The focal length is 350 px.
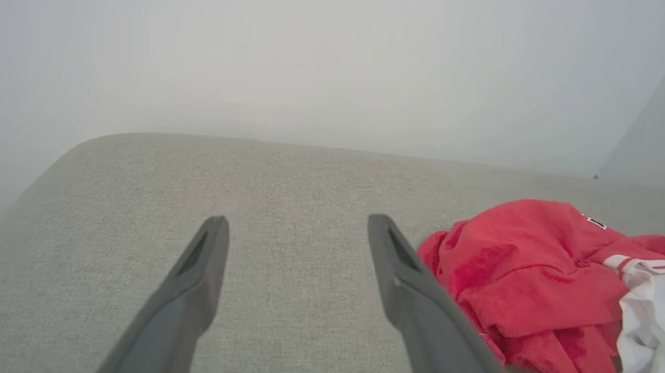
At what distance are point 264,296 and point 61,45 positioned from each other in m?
0.51

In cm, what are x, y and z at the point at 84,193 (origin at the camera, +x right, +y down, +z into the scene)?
(-26.2, 0.8, 34.9)

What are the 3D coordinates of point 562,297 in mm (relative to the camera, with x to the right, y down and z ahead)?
(155, 75, 250)

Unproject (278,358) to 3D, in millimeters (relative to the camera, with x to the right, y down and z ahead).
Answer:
(-37, 119, 247)

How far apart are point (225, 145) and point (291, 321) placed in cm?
25.4

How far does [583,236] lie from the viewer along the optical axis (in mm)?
310

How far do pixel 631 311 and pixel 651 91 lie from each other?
27.23 inches

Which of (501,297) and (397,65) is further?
(397,65)

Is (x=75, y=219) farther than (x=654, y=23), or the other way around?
(x=654, y=23)

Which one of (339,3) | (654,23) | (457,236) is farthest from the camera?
(654,23)

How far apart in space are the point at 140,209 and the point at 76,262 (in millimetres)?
73

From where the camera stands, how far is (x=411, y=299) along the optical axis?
7.6 cm

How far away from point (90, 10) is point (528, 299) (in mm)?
623

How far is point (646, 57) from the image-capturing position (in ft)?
2.24

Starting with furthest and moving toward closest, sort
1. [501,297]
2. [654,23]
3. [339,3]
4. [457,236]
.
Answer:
1. [654,23]
2. [339,3]
3. [457,236]
4. [501,297]

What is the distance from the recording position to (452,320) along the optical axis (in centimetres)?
7.0

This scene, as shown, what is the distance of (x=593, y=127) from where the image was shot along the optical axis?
2.530 ft

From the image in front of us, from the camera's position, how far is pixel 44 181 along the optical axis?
0.36m

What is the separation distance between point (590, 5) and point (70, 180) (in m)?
0.82

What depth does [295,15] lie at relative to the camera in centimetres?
51.8

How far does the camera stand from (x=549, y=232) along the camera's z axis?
0.994 feet

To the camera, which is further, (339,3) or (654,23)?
(654,23)

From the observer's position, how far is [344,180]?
1.314ft
